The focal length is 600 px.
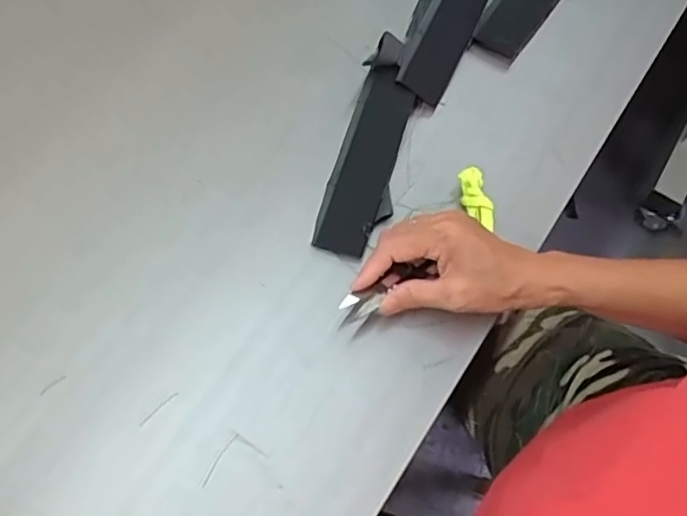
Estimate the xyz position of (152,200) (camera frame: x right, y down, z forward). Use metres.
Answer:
(-0.147, -0.044, 0.466)

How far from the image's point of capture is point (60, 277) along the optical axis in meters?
0.46

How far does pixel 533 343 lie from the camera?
21.70 inches

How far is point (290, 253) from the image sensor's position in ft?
1.55

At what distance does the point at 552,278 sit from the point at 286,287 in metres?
0.19

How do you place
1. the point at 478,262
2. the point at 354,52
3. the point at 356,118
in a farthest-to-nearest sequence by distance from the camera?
1. the point at 354,52
2. the point at 356,118
3. the point at 478,262

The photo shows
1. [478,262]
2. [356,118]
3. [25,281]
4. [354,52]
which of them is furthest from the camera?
[354,52]

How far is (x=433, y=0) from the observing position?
0.53 metres

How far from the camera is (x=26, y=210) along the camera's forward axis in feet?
1.46

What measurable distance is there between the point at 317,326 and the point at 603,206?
3.043 feet

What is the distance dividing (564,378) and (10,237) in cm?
45.9

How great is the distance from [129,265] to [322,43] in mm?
264

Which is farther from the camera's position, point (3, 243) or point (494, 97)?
point (494, 97)

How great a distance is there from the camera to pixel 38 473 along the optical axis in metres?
0.43

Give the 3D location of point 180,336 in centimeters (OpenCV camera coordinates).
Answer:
(-12.4, 6.0, 46.1)

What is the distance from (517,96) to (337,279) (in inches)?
9.22

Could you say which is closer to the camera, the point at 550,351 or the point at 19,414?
the point at 19,414

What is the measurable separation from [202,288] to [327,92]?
212mm

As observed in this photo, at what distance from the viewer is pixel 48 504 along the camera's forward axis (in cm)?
42.8

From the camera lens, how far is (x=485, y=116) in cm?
52.8

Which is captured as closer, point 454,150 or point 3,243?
point 3,243

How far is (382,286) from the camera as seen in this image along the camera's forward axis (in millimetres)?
457

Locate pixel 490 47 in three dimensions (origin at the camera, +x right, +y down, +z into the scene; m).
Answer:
(0.130, -0.187, 0.537)
